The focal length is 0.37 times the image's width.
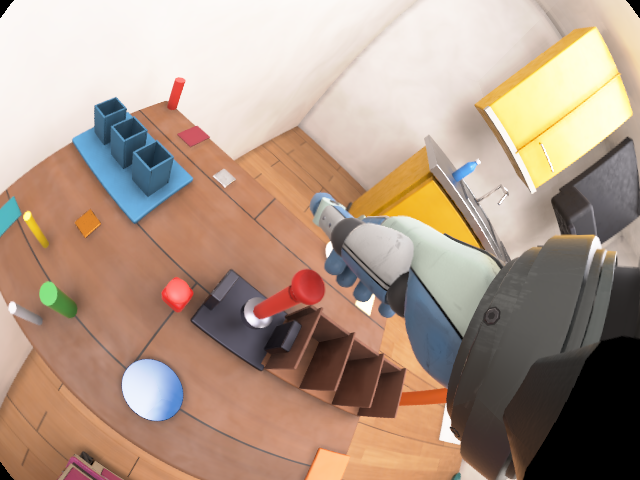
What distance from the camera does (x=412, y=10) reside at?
1105 mm

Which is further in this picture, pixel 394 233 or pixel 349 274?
pixel 349 274

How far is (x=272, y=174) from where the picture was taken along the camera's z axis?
160.1 cm

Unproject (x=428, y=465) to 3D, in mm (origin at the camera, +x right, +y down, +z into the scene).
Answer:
(900, 1871, 1145)

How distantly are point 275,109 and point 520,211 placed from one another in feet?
7.945

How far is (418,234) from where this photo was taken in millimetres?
84

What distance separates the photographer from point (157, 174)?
220mm

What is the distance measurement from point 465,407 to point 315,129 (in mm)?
2358

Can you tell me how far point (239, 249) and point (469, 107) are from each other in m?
2.100

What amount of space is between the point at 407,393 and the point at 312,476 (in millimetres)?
1400

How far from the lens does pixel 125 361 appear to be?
0.152m

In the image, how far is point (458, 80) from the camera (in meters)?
1.355

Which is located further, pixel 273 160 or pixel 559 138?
pixel 273 160

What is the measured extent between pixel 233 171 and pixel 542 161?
1.649 meters

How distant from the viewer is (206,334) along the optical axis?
21.9 centimetres

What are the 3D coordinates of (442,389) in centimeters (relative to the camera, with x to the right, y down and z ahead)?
(73.3, 89.4, 107.1)

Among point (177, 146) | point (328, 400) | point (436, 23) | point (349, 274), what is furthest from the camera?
point (436, 23)

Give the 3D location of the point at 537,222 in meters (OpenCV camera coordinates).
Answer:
(2.302, -0.185, 1.722)

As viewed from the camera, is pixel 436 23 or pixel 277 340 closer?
pixel 277 340

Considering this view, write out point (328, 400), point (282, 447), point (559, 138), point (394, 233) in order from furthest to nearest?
point (559, 138), point (328, 400), point (282, 447), point (394, 233)

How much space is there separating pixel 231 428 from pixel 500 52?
7.988 ft

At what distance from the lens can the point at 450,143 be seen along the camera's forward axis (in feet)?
5.648

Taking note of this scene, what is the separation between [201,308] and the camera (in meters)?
0.225
